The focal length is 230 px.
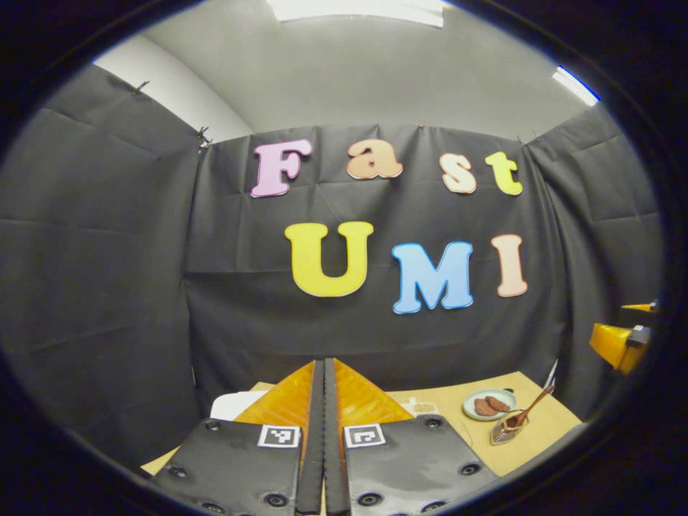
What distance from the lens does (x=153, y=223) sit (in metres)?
0.75

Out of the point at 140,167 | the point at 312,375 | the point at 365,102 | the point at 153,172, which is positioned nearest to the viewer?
the point at 312,375

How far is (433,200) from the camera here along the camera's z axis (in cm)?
97.1

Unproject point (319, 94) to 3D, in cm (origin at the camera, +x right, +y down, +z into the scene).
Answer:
(-23.3, -223.2, 207.0)

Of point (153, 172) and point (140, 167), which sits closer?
point (140, 167)

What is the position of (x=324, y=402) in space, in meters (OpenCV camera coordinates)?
(-0.008, 0.081, 0.091)

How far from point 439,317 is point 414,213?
526mm

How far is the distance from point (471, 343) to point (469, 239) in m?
0.54

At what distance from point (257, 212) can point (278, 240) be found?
0.20 m

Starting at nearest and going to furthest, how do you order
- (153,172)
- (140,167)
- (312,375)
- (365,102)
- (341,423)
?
(341,423) → (312,375) → (140,167) → (153,172) → (365,102)

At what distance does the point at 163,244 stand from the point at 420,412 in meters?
1.32

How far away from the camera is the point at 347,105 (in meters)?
2.25

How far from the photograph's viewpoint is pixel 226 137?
212.6cm

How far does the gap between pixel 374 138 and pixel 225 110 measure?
238.8cm

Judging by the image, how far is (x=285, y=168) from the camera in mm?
1050

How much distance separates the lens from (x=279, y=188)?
104.0cm

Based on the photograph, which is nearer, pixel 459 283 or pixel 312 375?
pixel 312 375

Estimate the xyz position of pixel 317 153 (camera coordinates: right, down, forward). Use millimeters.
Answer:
(-127, -616, 1060)

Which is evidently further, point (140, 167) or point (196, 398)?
point (196, 398)

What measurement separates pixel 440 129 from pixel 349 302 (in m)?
1.20

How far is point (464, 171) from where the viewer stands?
0.97 m

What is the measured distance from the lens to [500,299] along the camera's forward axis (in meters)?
0.88

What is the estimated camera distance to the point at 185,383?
740 mm
